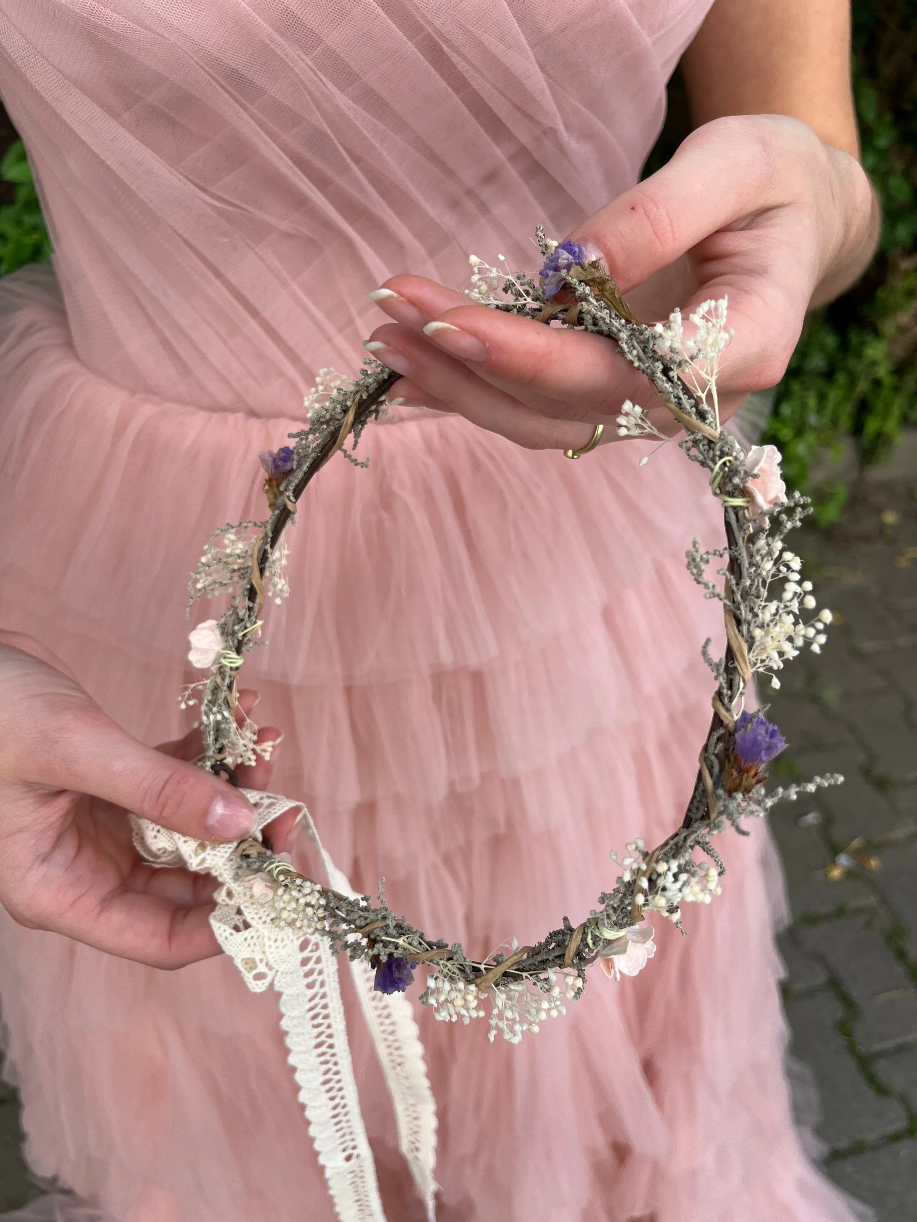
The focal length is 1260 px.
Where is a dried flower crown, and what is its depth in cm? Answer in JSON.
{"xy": [727, 735], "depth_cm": 33.4}
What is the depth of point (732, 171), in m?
0.36
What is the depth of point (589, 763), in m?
0.47
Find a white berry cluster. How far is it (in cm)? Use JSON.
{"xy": [504, 1001], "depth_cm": 36.0}
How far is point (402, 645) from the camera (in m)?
0.42
